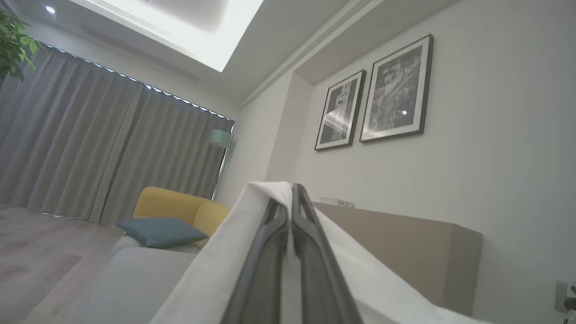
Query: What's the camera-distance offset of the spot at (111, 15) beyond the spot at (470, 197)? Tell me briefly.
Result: Around 1.46 m, I think.
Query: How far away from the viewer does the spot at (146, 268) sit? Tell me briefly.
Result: About 1.04 m.
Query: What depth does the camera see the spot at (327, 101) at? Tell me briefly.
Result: 1.95 m or so.
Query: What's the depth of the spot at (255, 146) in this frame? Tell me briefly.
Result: The depth is 2.55 m.
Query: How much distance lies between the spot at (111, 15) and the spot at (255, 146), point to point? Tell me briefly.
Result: I'd say 2.20 m.
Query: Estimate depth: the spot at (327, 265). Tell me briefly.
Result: Somewhere near 0.06 m.
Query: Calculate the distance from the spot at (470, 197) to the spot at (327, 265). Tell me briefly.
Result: Just about 1.11 m.
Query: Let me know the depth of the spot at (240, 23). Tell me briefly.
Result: About 2.13 m.
